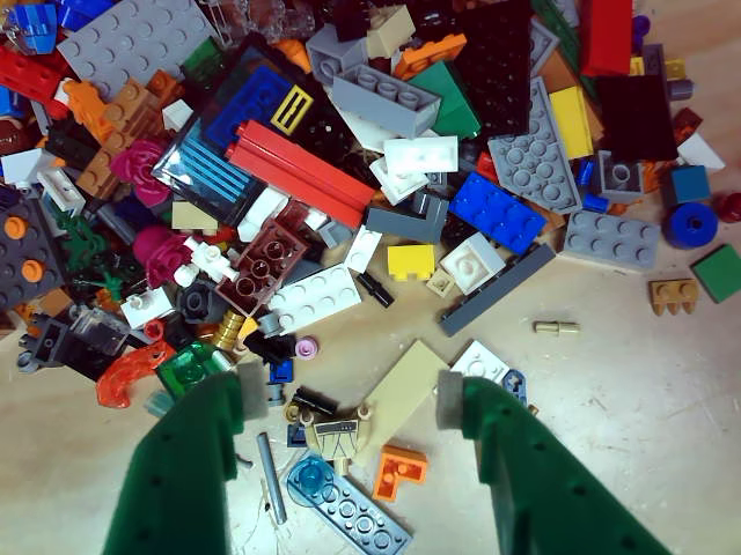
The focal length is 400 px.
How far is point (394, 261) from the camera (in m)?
0.224
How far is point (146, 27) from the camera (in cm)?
21.2
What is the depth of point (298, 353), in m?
0.238
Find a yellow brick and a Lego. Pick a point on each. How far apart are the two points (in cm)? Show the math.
Yellow brick: at (570, 112), depth ≈ 21.3 cm
Lego: at (530, 162), depth ≈ 20.8 cm
Difference across the image ≈ 3.6 cm
Depth difference = 21.3 − 20.8 = 0.5 cm
Straight-line distance = √(difference across the image² + depth difference²) = √(3.6² + 0.5²) = 3.6 cm
